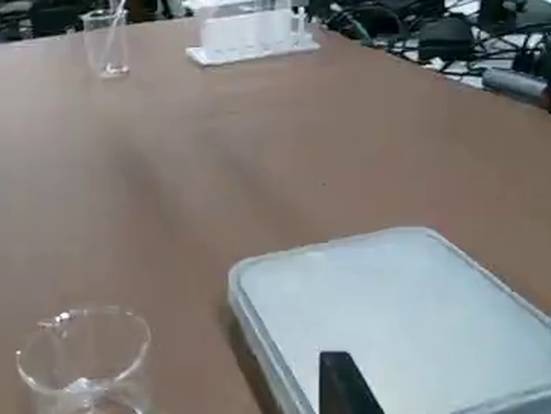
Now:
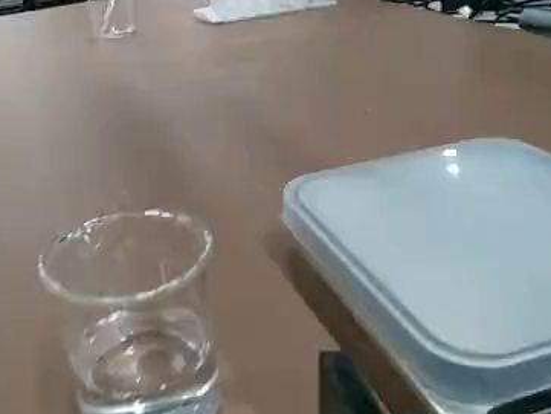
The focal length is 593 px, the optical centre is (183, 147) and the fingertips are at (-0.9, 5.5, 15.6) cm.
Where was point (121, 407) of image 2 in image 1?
out of view
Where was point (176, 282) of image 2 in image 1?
[123, 374]
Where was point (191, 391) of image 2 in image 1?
out of view
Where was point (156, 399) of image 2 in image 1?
out of view
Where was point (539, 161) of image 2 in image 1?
[443, 254]
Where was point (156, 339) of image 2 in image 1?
[112, 406]
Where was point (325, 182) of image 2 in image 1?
[265, 268]
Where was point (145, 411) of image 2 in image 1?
out of view
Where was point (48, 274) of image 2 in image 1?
[23, 370]
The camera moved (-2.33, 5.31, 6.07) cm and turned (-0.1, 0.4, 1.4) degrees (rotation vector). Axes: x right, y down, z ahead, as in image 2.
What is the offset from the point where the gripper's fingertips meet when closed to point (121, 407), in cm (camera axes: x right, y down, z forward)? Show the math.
Match in image 1: out of view, so can't triangulate
Depth ~ 19.1 cm
Right of the camera = (x - centre x) * depth / focal length = (121 - 183) * 19.1 / 593 = -2.0 cm
Down from the camera = (y - centre y) * depth / focal length = (407 - 147) * 19.1 / 593 = 8.4 cm
Offset = (right, down, depth) - fingertips = (-2.0, 8.4, 19.1) - (-0.9, 5.5, 15.6) = (-1.1, 2.9, 3.5) cm
If I closed now, would that point be between the fingertips? no
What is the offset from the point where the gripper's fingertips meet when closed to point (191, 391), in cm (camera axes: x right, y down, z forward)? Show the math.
Match in image 1: out of view, so can't triangulate
Depth ~ 20.2 cm
Right of the camera = (x - centre x) * depth / focal length = (191 - 183) * 20.2 / 593 = 0.3 cm
Down from the camera = (y - centre y) * depth / focal length = (391 - 147) * 20.2 / 593 = 8.3 cm
Offset = (right, down, depth) - fingertips = (0.3, 8.3, 20.2) - (-0.9, 5.5, 15.6) = (1.2, 2.8, 4.6) cm
If I closed now, would that point be between the fingertips? no
